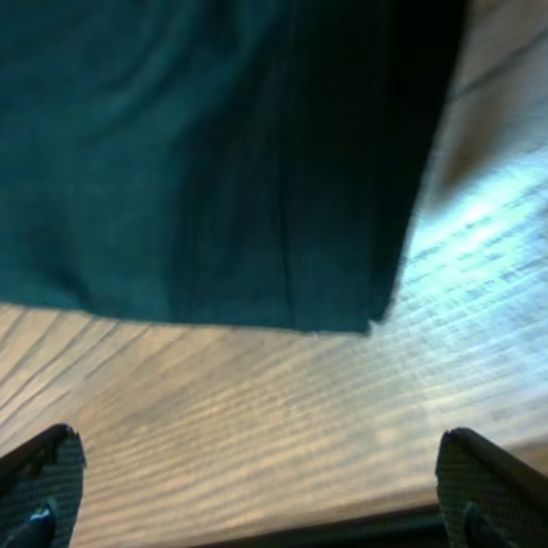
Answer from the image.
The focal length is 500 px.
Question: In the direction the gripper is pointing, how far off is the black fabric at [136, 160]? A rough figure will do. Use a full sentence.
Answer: Along the gripper's pointing direction, the black fabric at [136, 160] lies ahead of the fingertips by 2 inches.

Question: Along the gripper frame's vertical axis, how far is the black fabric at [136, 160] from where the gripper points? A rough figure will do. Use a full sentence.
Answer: In gripper coordinates, the vertical delta from the gripper's pointing axis to the black fabric at [136, 160] is 2 inches up.

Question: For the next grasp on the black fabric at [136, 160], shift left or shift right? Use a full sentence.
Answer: With the gripper as reference, the black fabric at [136, 160] sits to the left.

